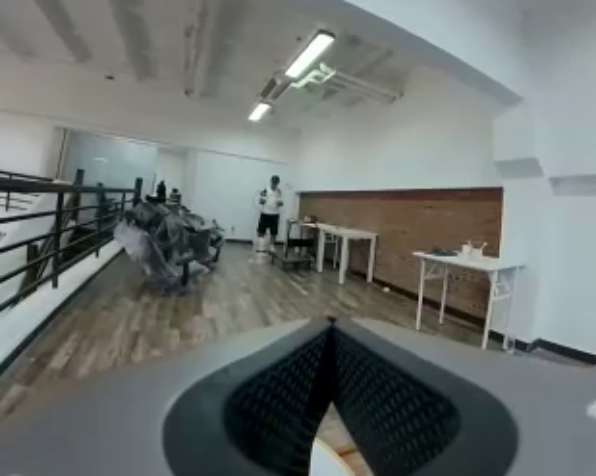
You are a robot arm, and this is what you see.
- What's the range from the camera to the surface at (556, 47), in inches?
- I'd say 60.9in.
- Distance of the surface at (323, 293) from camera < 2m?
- No.
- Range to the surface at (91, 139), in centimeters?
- The surface at (91, 139) sits about 514.6cm away.
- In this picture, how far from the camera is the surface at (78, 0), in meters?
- It's 2.682m away.
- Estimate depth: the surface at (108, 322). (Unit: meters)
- 2.135m.
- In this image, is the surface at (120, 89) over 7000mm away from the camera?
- No.
